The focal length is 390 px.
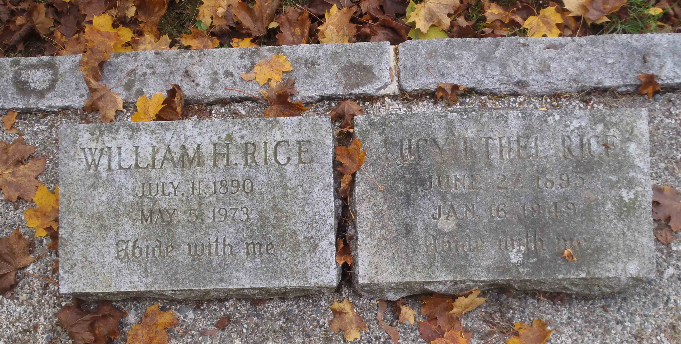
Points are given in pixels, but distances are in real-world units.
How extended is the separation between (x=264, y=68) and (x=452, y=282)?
1.60 metres

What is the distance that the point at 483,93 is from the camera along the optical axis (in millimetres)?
2318

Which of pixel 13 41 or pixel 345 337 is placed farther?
pixel 13 41

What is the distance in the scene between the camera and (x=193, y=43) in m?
2.49

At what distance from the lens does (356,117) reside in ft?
6.82

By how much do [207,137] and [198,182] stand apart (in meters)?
0.24

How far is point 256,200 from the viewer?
202cm

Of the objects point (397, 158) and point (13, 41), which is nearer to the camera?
point (397, 158)

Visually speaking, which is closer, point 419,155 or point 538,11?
point 419,155

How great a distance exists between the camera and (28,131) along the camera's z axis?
2355 mm

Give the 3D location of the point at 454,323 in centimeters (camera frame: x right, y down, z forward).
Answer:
(63, 83, 216)

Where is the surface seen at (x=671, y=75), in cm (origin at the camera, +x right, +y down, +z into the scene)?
(193, -56, 228)

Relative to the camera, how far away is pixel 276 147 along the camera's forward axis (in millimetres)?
2045

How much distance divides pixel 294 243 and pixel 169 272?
0.66m

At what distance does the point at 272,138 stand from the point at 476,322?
151 cm

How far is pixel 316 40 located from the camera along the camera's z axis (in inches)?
100

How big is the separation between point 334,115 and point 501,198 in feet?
3.33

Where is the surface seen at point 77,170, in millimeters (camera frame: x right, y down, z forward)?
(-1368, -7, 2035)

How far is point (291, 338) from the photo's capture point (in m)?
2.19

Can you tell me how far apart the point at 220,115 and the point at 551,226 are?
194cm

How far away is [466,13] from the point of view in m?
2.57
